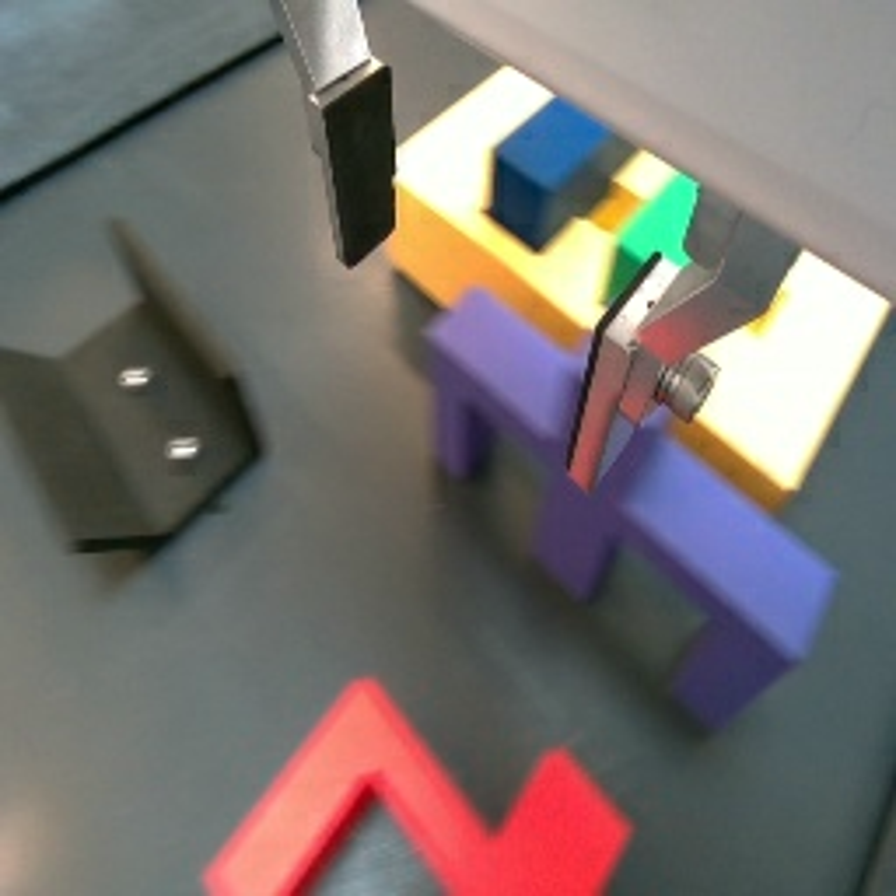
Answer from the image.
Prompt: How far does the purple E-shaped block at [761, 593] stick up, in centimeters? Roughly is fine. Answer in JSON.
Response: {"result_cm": 8}

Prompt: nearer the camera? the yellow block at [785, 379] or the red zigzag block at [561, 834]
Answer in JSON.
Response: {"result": "red zigzag block"}

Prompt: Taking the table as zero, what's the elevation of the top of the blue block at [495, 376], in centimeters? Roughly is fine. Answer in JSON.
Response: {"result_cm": 9}

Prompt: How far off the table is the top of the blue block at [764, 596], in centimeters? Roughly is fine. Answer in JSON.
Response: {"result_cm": 8}

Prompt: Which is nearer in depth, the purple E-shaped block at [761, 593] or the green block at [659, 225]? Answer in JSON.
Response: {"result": "purple E-shaped block"}

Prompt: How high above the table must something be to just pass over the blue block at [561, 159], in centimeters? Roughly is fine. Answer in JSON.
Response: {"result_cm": 8}

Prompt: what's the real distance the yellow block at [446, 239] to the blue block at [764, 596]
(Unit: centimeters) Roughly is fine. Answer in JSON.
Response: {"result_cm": 19}

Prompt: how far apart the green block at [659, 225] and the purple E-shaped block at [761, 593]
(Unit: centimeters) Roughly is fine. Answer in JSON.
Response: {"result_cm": 12}

